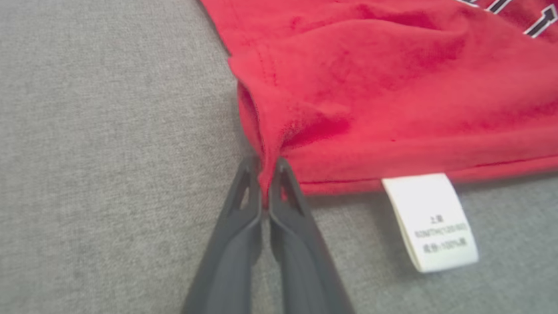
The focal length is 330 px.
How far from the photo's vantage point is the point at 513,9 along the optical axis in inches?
8.72

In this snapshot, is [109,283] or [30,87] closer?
[109,283]

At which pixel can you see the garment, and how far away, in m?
(377,54), 0.152 m

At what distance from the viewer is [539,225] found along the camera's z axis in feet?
0.444

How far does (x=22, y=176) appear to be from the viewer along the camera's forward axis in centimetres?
11.2

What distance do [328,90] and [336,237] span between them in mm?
61

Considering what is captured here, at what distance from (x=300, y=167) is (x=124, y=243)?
0.204 ft

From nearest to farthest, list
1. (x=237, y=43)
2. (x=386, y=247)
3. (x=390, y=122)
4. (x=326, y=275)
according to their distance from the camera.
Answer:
(x=326, y=275) < (x=386, y=247) < (x=390, y=122) < (x=237, y=43)

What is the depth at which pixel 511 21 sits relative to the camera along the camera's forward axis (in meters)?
0.219

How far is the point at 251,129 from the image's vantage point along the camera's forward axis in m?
0.121

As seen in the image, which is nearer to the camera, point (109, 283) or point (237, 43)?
point (109, 283)

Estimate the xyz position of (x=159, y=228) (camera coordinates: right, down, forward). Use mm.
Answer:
(-39, 24, 110)

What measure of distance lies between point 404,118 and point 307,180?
56 millimetres

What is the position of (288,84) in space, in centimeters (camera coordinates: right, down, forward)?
(0.4, -3.0, 13.4)

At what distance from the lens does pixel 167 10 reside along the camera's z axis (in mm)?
187

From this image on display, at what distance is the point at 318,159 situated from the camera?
0.386 feet

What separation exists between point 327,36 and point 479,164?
0.084 m

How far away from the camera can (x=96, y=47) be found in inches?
6.21
